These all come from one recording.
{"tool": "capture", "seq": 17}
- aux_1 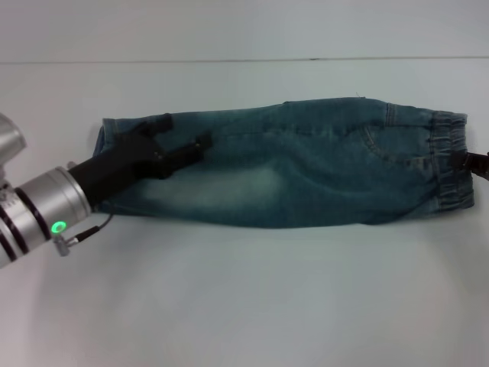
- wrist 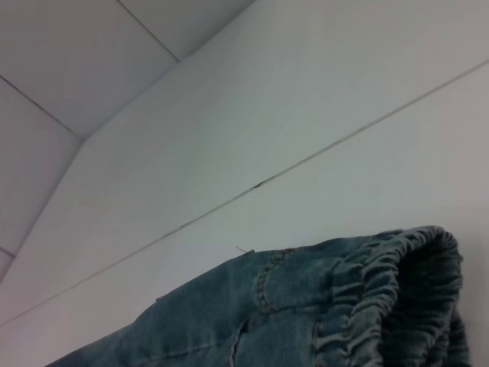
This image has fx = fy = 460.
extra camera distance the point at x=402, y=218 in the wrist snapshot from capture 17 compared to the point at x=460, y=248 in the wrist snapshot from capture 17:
44 mm
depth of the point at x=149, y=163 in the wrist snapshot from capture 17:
747 mm
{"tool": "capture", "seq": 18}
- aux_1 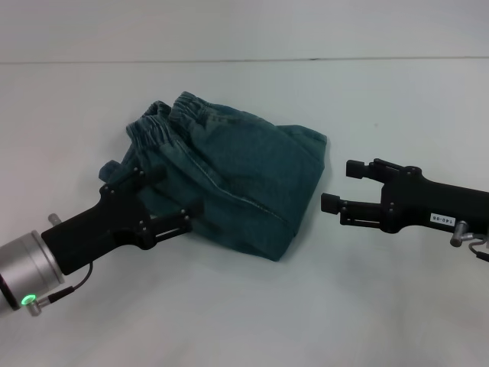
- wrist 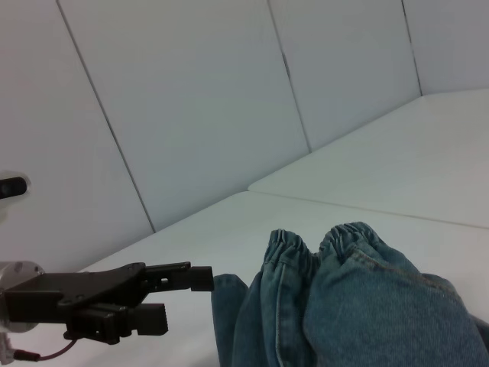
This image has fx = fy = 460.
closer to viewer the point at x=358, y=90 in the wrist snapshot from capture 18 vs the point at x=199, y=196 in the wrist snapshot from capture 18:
The point at x=199, y=196 in the wrist snapshot from capture 18
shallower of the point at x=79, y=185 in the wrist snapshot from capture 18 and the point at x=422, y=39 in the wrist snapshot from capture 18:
The point at x=79, y=185 in the wrist snapshot from capture 18
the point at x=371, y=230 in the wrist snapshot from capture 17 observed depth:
320 mm
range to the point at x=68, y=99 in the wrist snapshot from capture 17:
1090 mm
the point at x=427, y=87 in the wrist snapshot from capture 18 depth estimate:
1123 mm
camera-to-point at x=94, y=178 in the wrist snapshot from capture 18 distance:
803 mm
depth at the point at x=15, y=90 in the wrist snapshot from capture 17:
1081 mm
